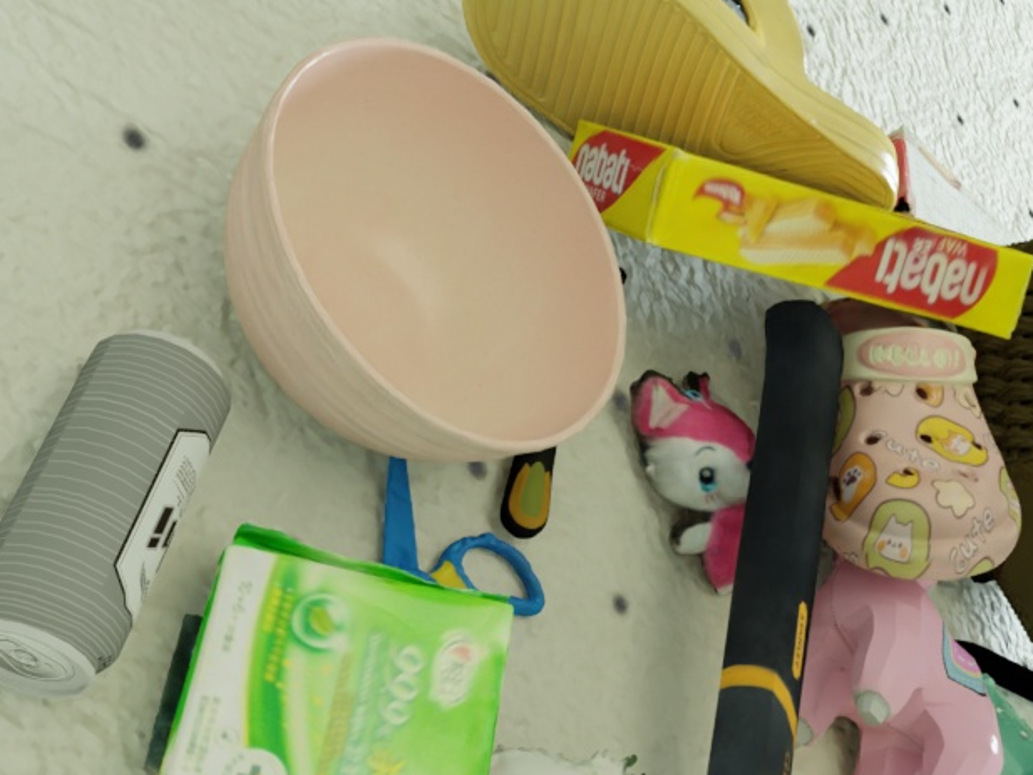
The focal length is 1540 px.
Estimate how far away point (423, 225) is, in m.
0.499
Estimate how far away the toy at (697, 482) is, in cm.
66.0
